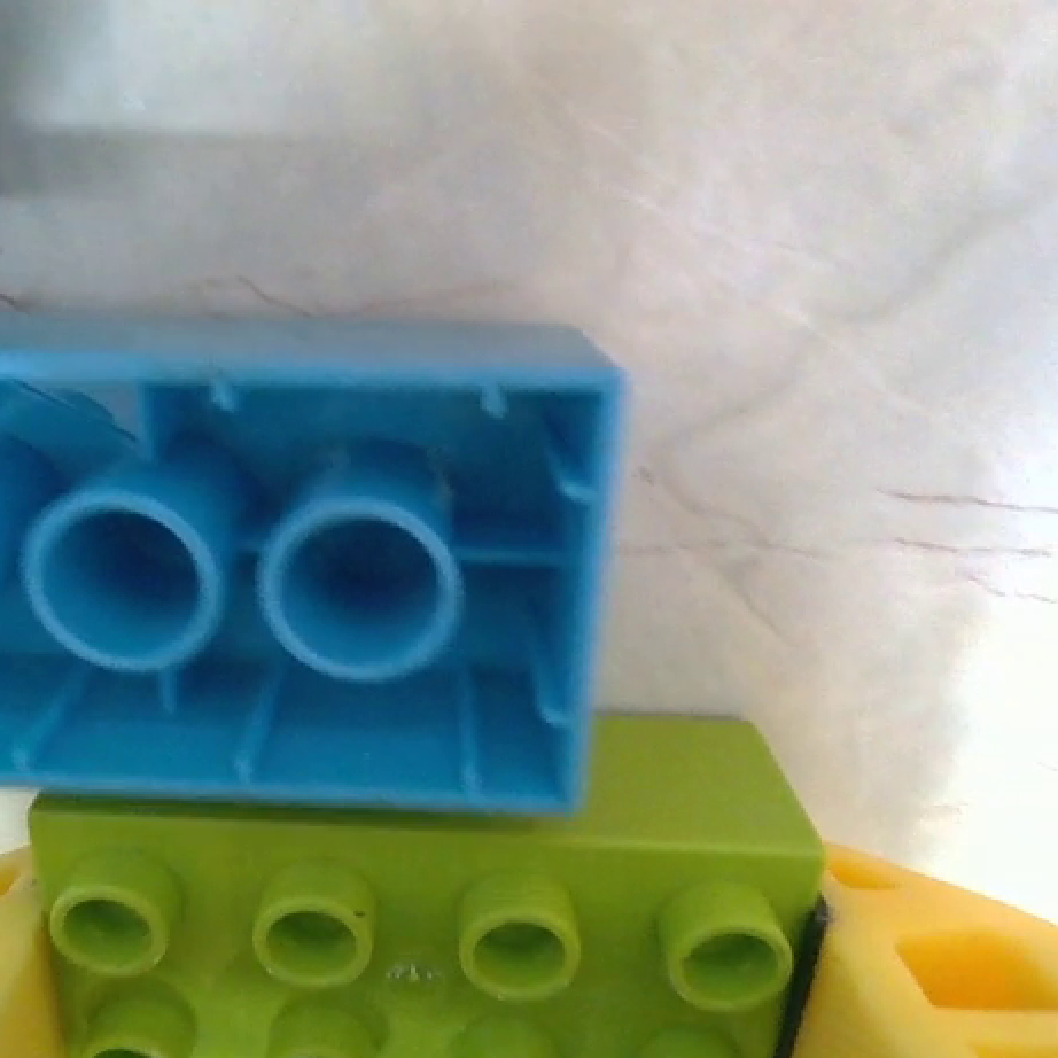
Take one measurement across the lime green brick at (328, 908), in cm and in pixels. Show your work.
True span ≈ 6.2 cm
Edges: (44, 908), (825, 908)
Apparent span = 825 − 44 = 781 px
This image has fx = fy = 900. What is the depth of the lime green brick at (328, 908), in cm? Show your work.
Depth = focal length × true span ÷ apparent span = 900 × 6.2 ÷ 781 = 7.1 cm
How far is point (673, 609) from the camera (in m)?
0.083
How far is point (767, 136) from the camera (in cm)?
6.8
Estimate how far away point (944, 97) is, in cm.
6.7
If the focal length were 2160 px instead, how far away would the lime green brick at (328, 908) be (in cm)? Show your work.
Depth = focal length × true span ÷ apparent span = 2160 × 6.2 ÷ 781 = 17.1 cm
